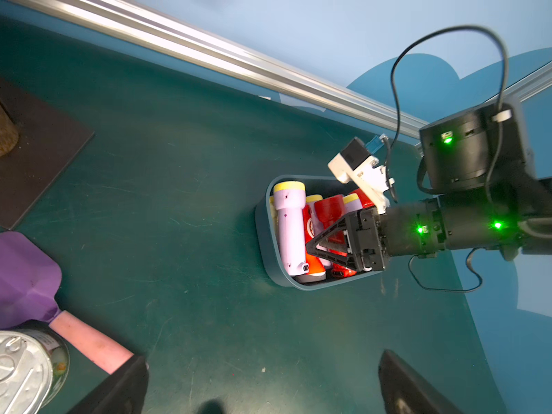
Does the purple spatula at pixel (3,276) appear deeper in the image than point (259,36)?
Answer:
no
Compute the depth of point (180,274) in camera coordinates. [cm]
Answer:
29.3 centimetres
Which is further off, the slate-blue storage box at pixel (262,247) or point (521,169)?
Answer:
the slate-blue storage box at pixel (262,247)
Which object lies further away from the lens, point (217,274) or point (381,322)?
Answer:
point (381,322)
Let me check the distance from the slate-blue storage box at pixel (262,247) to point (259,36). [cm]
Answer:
32.1 centimetres
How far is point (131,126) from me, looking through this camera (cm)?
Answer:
32.4 centimetres
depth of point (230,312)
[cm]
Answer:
31.2 centimetres
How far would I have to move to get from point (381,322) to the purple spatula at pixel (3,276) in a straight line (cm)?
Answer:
54.4 centimetres
